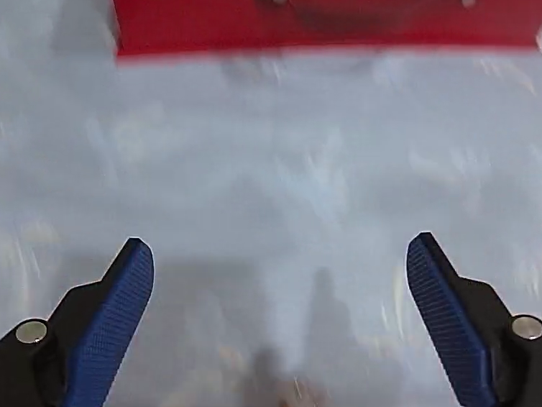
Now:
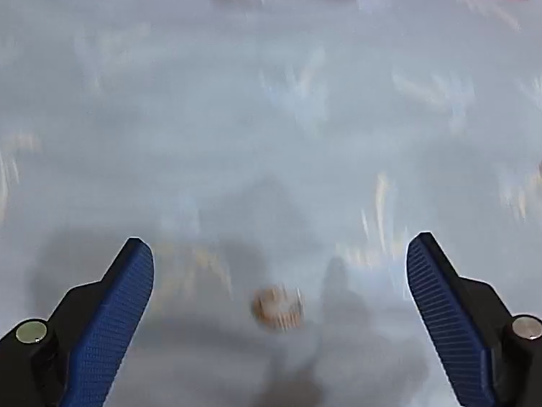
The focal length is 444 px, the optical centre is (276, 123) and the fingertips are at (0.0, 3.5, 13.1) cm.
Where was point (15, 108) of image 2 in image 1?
[29, 192]
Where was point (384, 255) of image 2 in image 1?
[402, 345]
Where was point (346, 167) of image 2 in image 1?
[363, 259]
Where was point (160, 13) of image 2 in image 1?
[173, 92]
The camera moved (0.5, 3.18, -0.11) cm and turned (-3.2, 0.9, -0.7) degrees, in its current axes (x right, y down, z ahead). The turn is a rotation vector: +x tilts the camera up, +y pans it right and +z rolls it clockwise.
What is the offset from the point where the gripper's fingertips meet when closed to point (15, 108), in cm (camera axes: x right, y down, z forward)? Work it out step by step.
In image 1: (29, 192)
Lens distortion: too large to triangulate
Depth by eye ≈ 20.0 cm
Right of the camera ≈ -13.5 cm
Down from the camera ≈ -0.7 cm
Offset = (right, down, depth) − fingertips = (-13.5, -0.7, 20.0) − (0.0, 3.5, 13.1) = (-13.5, -4.2, 6.9) cm
Is that point where the fingertips would close? no
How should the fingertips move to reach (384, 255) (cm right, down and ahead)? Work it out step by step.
In image 1: (402, 345)
Lens distortion: too large to triangulate
Depth by eye ≈ 17.8 cm
Right of the camera ≈ 4.6 cm
Down from the camera ≈ 5.6 cm
Offset = (right, down, depth) − fingertips = (4.6, 5.6, 17.8) − (0.0, 3.5, 13.1) = (4.6, 2.1, 4.7) cm
Is that point where the fingertips would close? no
